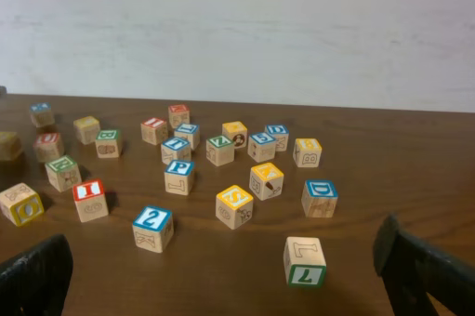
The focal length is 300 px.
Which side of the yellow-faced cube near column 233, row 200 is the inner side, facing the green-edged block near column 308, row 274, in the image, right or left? right
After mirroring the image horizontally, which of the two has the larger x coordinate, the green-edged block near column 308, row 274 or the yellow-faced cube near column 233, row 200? the yellow-faced cube
